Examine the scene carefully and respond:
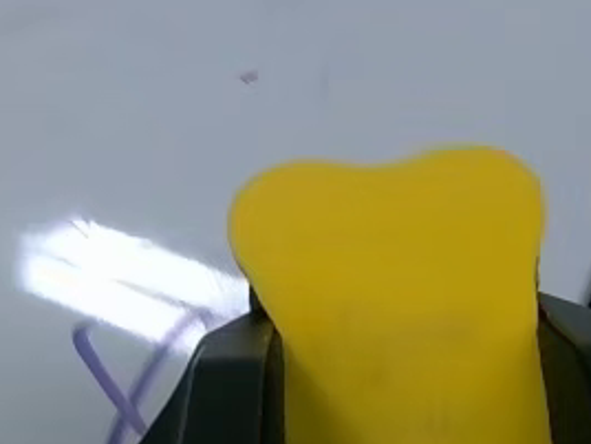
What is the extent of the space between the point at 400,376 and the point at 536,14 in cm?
11.4

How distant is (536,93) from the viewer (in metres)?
0.175

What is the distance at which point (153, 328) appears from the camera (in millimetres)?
170

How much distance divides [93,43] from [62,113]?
0.018 metres

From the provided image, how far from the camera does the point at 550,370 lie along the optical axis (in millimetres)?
88

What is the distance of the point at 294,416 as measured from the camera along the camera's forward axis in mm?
90

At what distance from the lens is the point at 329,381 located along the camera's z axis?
9.1cm

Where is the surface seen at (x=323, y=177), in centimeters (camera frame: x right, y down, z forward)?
(0.3, -0.5, 10.2)

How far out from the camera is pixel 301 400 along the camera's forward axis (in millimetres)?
91

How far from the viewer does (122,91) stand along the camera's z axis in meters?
0.188

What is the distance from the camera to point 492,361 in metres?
0.090

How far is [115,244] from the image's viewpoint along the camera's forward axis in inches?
6.96

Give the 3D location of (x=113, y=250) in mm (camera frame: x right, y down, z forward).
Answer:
(-37, 6, 177)

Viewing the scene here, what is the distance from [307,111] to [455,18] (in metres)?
0.037

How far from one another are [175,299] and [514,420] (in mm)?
96

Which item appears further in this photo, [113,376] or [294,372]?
[113,376]

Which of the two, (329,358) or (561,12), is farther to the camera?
(561,12)

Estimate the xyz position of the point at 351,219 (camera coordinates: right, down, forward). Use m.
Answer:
(0.007, 0.000, 0.099)

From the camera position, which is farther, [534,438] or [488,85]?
[488,85]

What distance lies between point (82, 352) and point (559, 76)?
4.34 inches

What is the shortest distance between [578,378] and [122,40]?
0.461 ft
